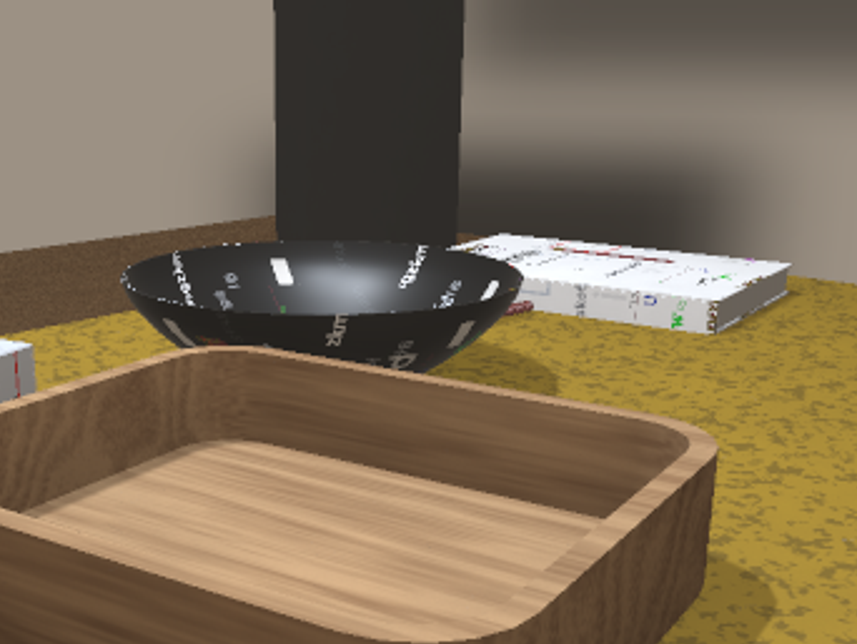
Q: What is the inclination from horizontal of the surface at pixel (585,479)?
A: 90°
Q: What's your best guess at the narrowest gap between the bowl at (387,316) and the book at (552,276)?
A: 3.8 inches
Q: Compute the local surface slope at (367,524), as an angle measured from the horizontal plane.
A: 0°
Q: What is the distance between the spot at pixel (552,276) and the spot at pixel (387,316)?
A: 9.6 inches
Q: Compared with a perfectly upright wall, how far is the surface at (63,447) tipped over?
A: 0°
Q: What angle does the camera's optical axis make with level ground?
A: 13°
